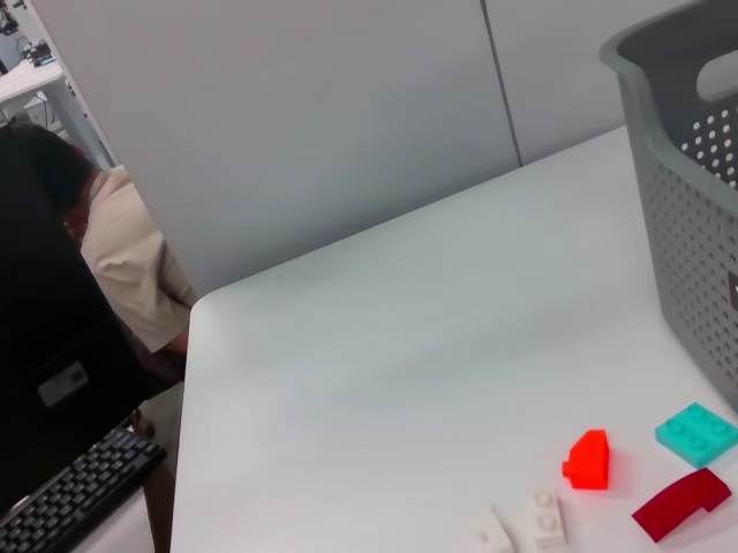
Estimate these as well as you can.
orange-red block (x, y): x=588, y=457
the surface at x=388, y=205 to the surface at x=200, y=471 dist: 36 cm
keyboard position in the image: x=80, y=489
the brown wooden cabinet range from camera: not visible
